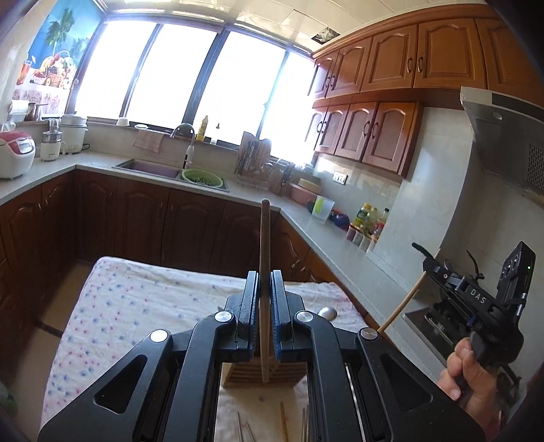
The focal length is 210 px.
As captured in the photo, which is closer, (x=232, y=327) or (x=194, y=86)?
(x=232, y=327)

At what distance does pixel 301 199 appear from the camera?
1.690 m

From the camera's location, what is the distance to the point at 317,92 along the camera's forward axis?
147.2 centimetres

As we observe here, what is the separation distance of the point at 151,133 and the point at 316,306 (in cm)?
165.9

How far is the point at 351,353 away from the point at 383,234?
1.055m

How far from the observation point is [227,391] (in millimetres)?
270

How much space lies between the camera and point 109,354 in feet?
0.779

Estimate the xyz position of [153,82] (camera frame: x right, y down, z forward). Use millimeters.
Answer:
(-979, -1275, 1403)

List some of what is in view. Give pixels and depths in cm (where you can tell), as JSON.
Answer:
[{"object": "slatted holder", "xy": [251, 373], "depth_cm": 26.5}, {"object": "wooden chopstick", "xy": [264, 238]}]

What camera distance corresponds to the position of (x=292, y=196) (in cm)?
176.7

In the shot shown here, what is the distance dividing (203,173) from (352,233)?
3.538ft

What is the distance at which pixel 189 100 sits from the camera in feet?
5.107

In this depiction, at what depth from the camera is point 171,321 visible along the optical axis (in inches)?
14.84

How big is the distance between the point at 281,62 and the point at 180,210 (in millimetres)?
1690

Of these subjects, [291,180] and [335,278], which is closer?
[335,278]

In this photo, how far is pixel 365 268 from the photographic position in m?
0.852

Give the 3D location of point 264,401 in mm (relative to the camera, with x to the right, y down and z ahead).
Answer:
(5, 310, 269)

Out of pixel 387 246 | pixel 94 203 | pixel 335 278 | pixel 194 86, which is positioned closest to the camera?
pixel 335 278
